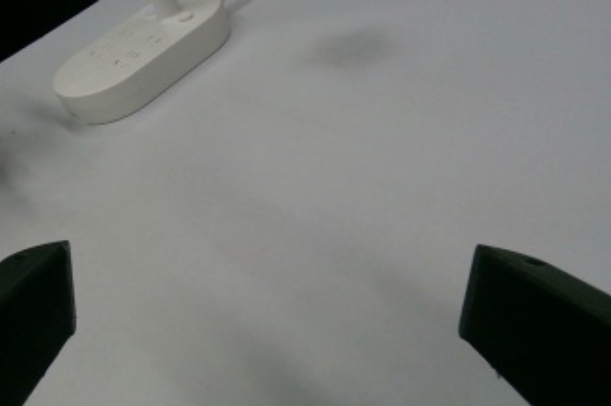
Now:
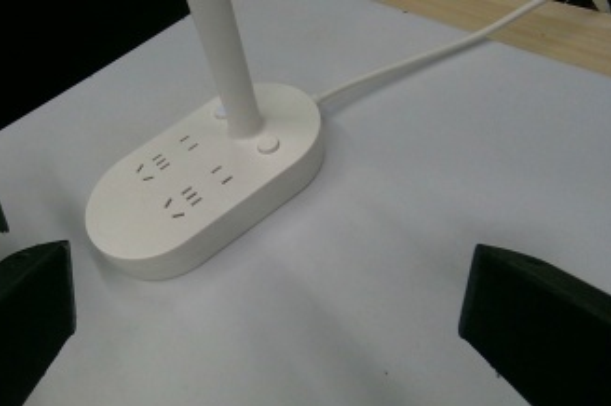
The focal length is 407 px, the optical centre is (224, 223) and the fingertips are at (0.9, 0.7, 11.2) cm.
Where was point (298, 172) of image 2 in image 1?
[210, 31]
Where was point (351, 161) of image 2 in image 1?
[250, 29]
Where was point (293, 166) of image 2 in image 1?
[204, 24]
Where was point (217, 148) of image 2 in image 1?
[149, 28]
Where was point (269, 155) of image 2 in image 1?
[186, 22]
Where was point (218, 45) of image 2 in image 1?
out of view
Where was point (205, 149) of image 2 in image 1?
[140, 31]
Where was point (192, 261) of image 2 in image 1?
[134, 100]
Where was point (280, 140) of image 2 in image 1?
[193, 13]
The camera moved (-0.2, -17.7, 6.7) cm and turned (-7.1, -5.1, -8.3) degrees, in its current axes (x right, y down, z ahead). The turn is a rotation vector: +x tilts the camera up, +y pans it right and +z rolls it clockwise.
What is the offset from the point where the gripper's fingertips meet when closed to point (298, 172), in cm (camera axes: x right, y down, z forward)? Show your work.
Same point in image 1: (210, 31)
Lens distortion: small
Corrected for the turn = (210, 31) rotated by (7.1, 5.1, 8.3) degrees = (280, -33)
Shift in y = -33 − 172 = -205 px
Pixels from centre = -33 − 223 = -256 px
Depth = (focal length × move down − pixels from centre × move ahead) / shift = (407 × (-17.7) − (-256) × 6.7) / (-205) = (-7203.9 − (-1715.2)) / (-205) = -5488.7 / (-205) = 26.8 cm
Right of the camera = (x − centre x) × depth / focal length = (298 − 224) × 26.8 / 407 = 4.9 cm
Down from the camera = (y − centre y) × depth / focal length = (172 − 223) × 26.8 / 407 = -3.4 cm
From the fingertips = (right, down, depth) − fingertips = (4.9, -3.4, 26.8) − (0.9, 0.7, 11.2) = (4.0, -4.1, 15.6) cm
Would the fingertips close on that exact spot? no
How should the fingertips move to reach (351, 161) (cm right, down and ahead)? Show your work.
Same point in image 1: (250, 29)
Lens distortion: small
Corrected for the turn = (250, 29) rotated by (7.1, 5.1, 8.3) degrees = (324, -31)
Shift in y = -31 − 161 = -192 px
Pixels from centre = -31 − 223 = -254 px
Depth = (focal length × move down − pixels from centre × move ahead) / shift = (407 × (-17.7) − (-254) × 6.7) / (-192) = (-7203.9 − (-1701.8)) / (-192) = -5502.1 / (-192) = 28.7 cm
Right of the camera = (x − centre x) × depth / focal length = (351 − 224) × 28.7 / 407 = 9.0 cm
Down from the camera = (y − centre y) × depth / focal length = (161 − 223) × 28.7 / 407 = -4.4 cm
From the fingertips = (right, down, depth) − fingertips = (9.0, -4.4, 28.7) − (0.9, 0.7, 11.2) = (8.1, -5.1, 17.5) cm
Would the fingertips close on that exact spot? no
